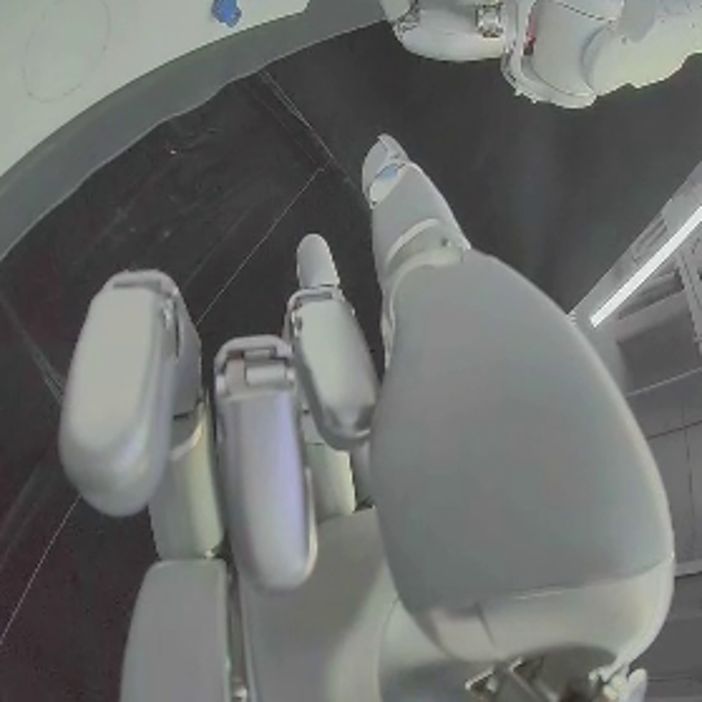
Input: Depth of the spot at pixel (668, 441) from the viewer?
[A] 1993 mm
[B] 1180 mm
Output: A
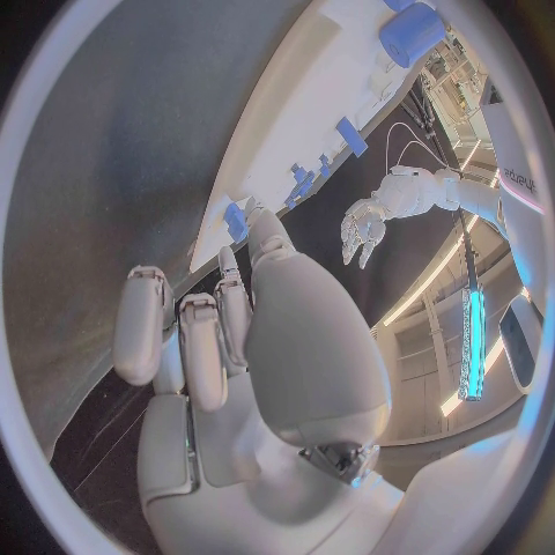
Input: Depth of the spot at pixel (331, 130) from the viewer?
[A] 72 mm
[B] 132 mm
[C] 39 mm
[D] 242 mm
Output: B
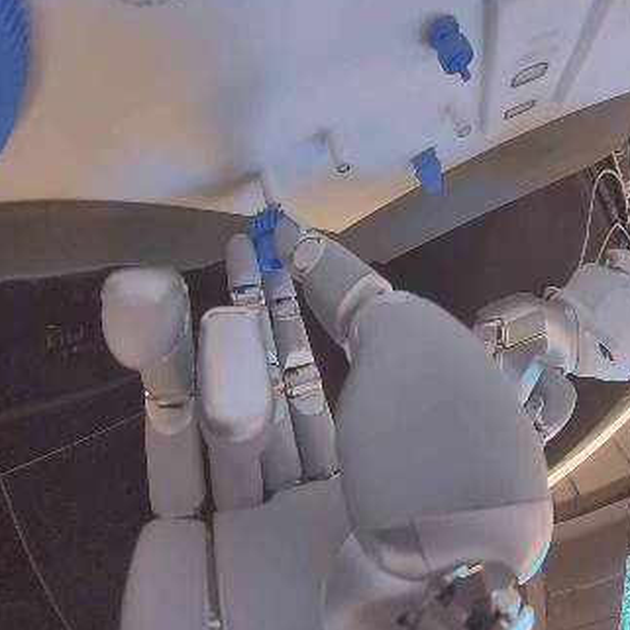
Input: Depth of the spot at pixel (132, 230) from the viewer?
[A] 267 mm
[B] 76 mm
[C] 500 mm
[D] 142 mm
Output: D
